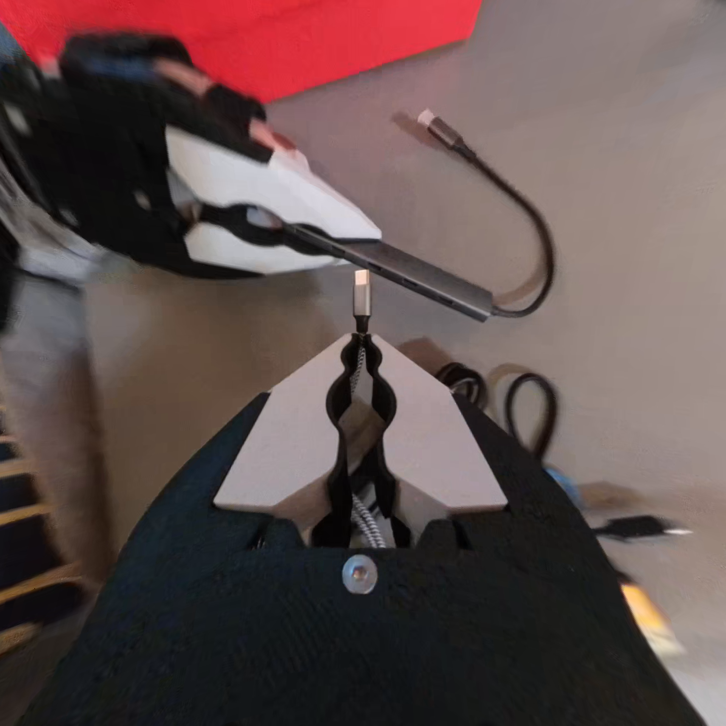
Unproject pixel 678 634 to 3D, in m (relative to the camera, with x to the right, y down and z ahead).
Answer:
(0.154, 0.132, 0.149)

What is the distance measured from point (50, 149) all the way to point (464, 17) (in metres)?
0.268

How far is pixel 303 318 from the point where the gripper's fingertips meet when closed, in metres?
0.069

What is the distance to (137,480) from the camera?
0.204 meters

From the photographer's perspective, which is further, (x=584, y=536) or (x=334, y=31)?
(x=334, y=31)

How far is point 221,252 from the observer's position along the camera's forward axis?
168 mm

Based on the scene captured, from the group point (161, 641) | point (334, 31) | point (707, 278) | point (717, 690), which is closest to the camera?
point (161, 641)

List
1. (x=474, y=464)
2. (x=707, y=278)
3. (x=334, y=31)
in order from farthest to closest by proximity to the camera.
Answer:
(x=334, y=31) → (x=707, y=278) → (x=474, y=464)

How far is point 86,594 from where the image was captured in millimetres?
183

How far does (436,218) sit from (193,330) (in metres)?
0.187

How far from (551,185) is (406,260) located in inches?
4.78

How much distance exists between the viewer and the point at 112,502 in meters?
0.204

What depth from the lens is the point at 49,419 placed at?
199 millimetres

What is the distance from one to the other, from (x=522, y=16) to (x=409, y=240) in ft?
0.640

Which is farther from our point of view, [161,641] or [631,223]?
[631,223]

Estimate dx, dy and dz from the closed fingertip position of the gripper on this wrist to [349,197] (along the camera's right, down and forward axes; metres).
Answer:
(-0.009, -0.105, 0.065)

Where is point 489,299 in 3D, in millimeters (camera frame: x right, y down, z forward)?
(70, -35, 168)

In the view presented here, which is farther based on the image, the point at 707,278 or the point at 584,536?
the point at 707,278

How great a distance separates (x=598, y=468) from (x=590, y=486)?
0.011m

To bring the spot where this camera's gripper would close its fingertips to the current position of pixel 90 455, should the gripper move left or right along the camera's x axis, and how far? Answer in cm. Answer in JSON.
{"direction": "left", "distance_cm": 18.5}

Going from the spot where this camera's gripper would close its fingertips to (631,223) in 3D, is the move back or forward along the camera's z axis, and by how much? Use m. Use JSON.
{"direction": "forward", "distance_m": 0.036}

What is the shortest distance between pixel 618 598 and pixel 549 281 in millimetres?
177

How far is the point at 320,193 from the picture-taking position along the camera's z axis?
0.478ft

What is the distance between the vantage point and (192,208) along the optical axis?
165 millimetres

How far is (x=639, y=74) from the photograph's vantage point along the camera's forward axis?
8.11 inches

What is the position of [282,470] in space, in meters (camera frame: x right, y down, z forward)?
(-0.019, 0.025, 0.072)

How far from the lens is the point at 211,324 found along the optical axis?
0.708ft
